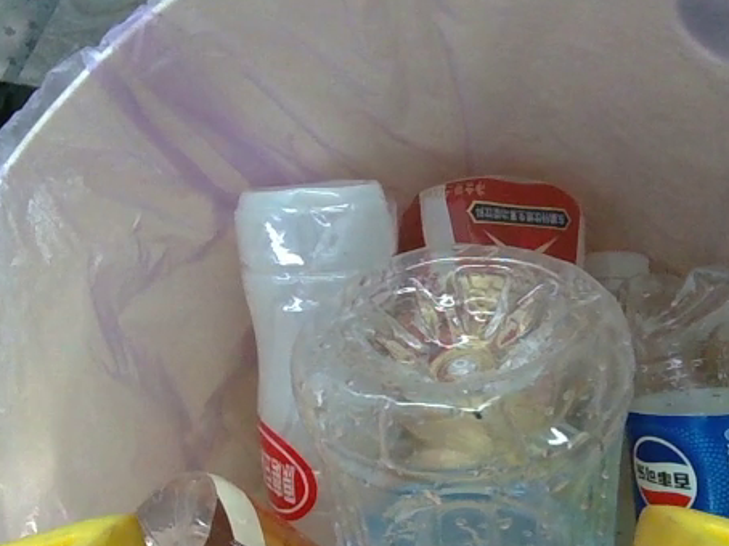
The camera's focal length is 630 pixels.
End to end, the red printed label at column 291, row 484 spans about 3.0 cm.
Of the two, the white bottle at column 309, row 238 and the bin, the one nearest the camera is the bin.
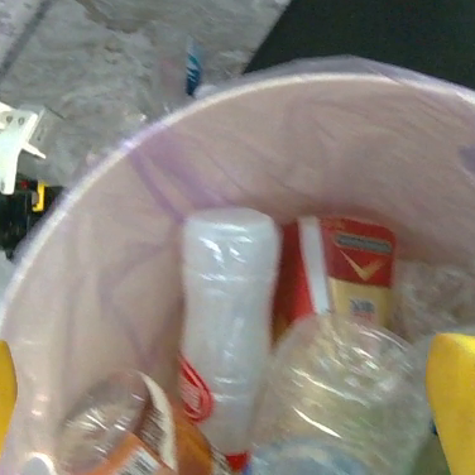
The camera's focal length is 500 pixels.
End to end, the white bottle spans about 12.8 cm.
